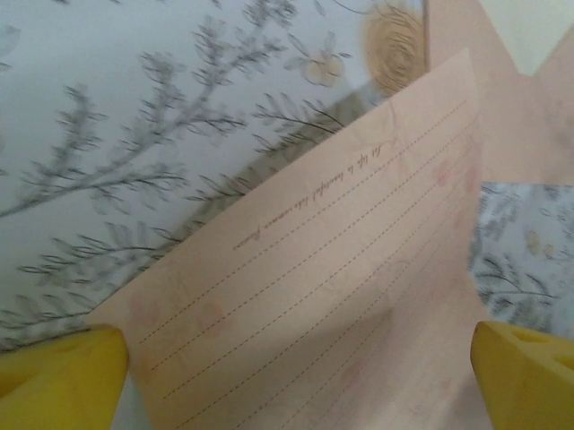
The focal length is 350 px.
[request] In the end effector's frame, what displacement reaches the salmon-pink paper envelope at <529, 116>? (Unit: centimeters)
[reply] right: 13.5 centimetres, up: 3.6 centimetres, forward: 13.4 centimetres
